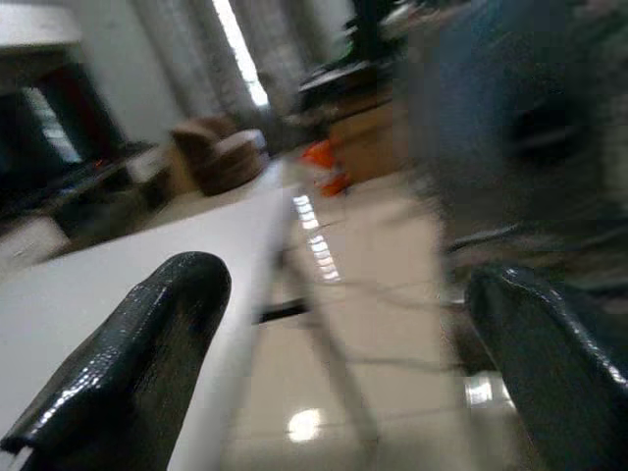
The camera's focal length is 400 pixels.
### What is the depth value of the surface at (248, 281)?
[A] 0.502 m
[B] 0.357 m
A

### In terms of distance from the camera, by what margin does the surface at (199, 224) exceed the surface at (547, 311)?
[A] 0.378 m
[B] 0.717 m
B

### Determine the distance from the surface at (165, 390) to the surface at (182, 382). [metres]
0.006 m

